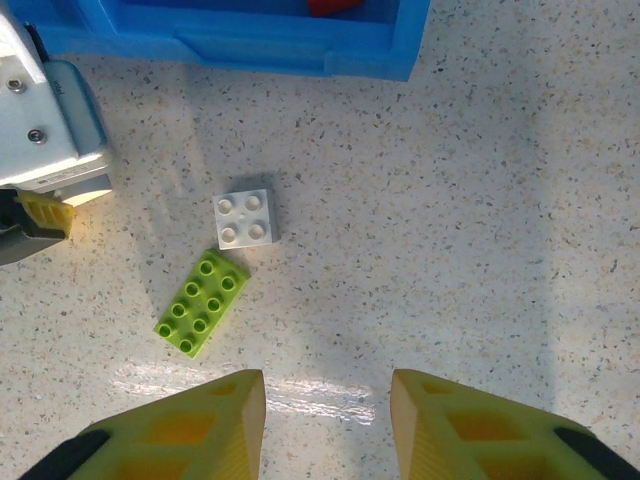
Relative to the jaws, the side-to-side position of the green lego is 7.5 cm to the left.
Counting only the direction the gripper points, the green lego is ahead of the jaw tips by 12.9 cm.
